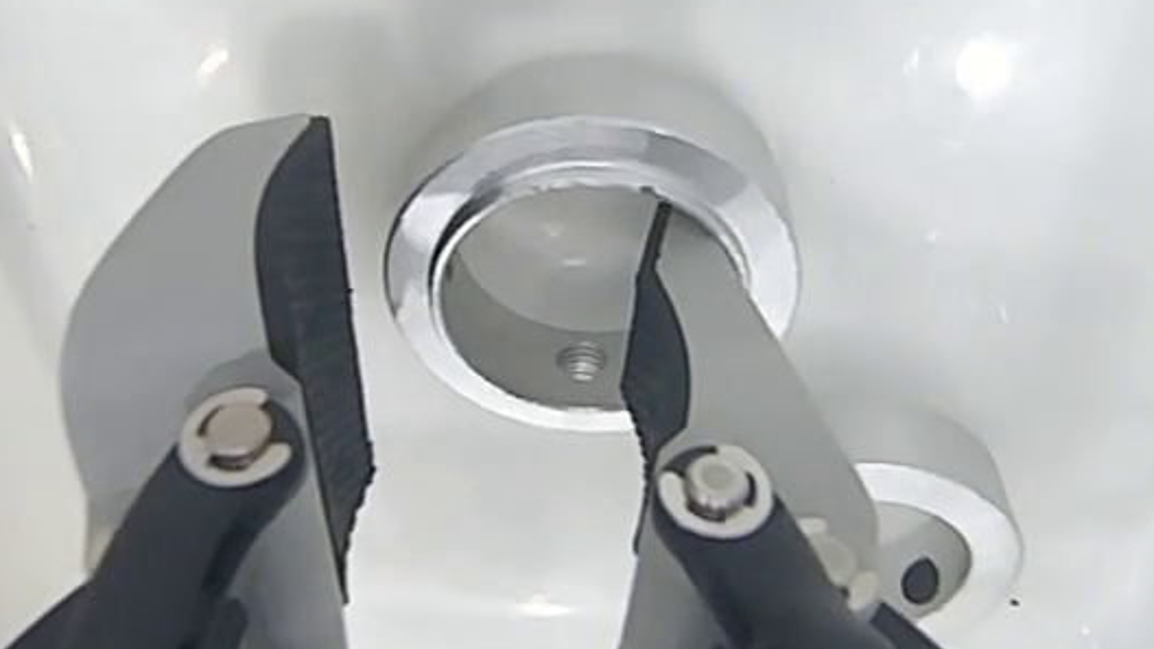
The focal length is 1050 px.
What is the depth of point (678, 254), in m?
0.123
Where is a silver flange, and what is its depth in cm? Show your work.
Location: (521, 230)
Edges: (411, 342), (757, 134)
Size in the image = √((757 − 411)² + (342 − 134)²) = 404 px
Physical size ≈ 5.0 cm
Distance = focal length × physical size ÷ size in the image = 1050 × 5.0 ÷ 404 = 13.0 cm
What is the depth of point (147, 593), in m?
0.077
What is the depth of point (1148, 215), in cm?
13.0
